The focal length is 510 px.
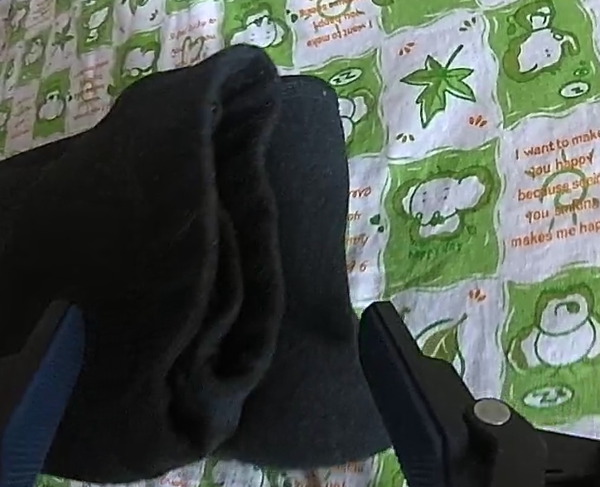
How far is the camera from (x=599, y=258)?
131 mm

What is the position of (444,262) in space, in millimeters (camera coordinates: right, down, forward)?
(45, 7, 155)

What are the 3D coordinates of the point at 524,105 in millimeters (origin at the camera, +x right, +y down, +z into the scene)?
(74, -42, 150)

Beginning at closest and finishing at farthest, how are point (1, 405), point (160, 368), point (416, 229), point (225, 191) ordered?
1. point (1, 405)
2. point (160, 368)
3. point (225, 191)
4. point (416, 229)

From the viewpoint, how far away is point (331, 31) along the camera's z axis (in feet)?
0.630

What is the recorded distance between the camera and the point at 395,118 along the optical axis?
17.3 centimetres

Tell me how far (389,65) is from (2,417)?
0.165m

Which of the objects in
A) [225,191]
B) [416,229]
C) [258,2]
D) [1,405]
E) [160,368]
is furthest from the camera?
[258,2]

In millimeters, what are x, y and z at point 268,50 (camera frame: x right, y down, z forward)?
(-12, -83, 207)

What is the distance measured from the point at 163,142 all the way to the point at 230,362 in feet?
0.192

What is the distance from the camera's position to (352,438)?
0.425ft

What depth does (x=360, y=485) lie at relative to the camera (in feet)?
0.505

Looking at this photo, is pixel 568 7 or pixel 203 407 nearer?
pixel 203 407

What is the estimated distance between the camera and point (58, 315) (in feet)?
0.332

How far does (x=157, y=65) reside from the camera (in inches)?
9.50

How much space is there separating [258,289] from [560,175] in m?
0.097

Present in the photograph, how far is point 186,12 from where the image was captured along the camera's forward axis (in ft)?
0.761

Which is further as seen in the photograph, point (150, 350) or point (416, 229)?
point (416, 229)

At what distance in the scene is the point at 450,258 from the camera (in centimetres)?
15.5

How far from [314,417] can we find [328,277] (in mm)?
37

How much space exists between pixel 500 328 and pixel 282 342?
2.58 inches

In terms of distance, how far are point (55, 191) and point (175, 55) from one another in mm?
113

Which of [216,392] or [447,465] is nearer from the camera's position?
[447,465]
